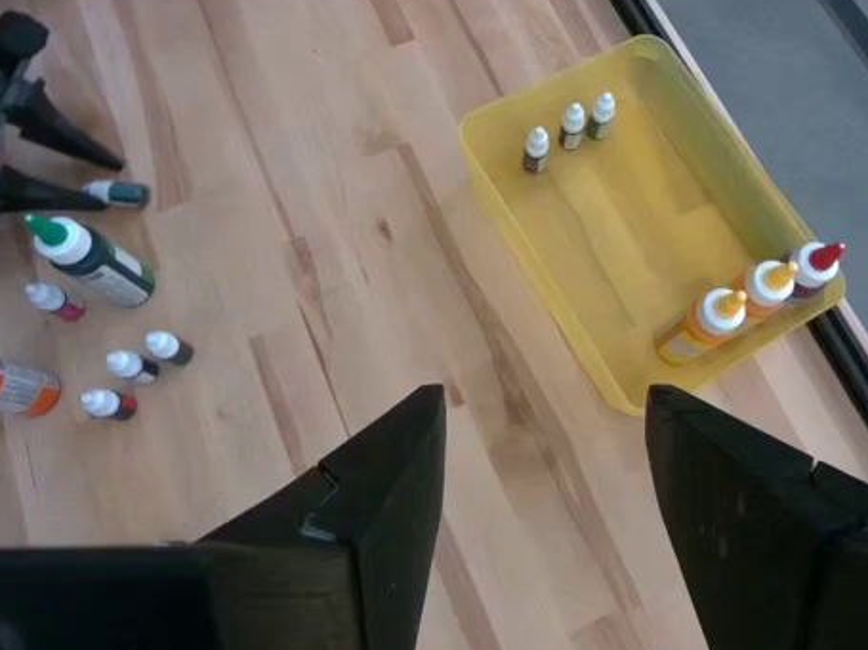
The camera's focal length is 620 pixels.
Question: Determine the vertical component, in the gripper camera image, of the white cap at pixel (538, 138)'s offset from the gripper's pointing line.
Answer: Up: 1.2 centimeters.

Question: The green-labelled bottle, relative to the gripper: left side or right side?
Answer: Left.

Question: What distance is the translucent yellow tray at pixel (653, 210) from the robot's fingertips?
Answer: Roughly 43.6 centimeters.

Question: Along the line the hand is pointing, how far ahead of the fingertips does the green-labelled bottle lie?
Answer: Roughly 28.5 centimeters.

Question: How far ahead of the fingertips, in the direction they point, is the white cap at pixel (538, 138)?
Answer: Roughly 40.4 centimeters.

